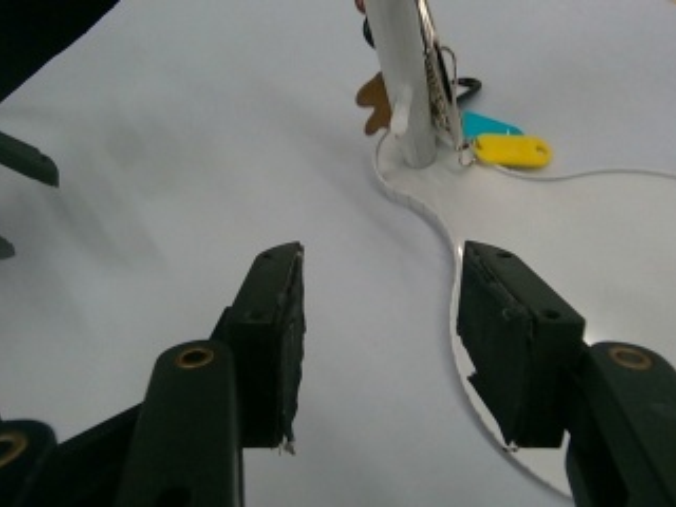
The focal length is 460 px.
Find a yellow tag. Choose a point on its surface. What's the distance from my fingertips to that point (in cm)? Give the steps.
Where the fingertips would meet: at (379, 279), depth ≈ 11.2 cm
Yellow tag: at (520, 153), depth ≈ 27.0 cm
Ahead = object depth - fingertip depth = 27.0 - 11.2 = 15.8 cm
Right of the fingertips ≈ 9.6 cm
Down from the fingertips ≈ -6.5 cm
Total distance = √(ahead² + right² + down²) = √(15.8² + 9.6² + (-6.5)²) = 19.6 cm
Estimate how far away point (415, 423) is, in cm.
24.1
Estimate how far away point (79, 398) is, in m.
0.300
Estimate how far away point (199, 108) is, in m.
0.360
